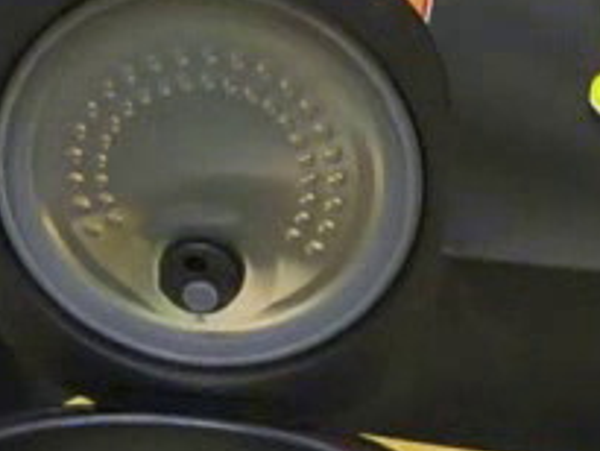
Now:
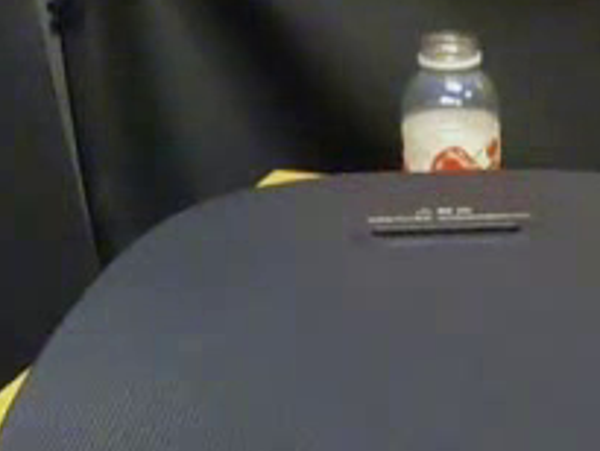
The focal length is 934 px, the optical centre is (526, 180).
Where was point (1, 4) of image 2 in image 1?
out of view
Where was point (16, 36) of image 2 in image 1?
out of view
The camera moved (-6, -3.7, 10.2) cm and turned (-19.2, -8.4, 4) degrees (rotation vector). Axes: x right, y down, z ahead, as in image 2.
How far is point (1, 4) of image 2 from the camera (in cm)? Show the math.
Same point in image 1: out of view, so can't triangulate
Estimated depth ~ 78.1 cm
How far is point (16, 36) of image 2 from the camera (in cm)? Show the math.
Same point in image 1: out of view, so can't triangulate
Estimated depth ~ 80.3 cm
